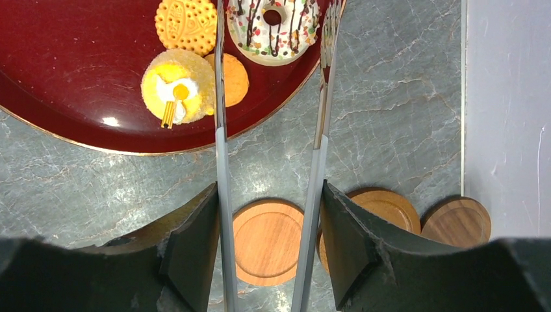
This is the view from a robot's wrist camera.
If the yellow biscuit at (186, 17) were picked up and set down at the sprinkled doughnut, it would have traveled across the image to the right.
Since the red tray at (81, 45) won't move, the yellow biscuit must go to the left in the image to meet it.
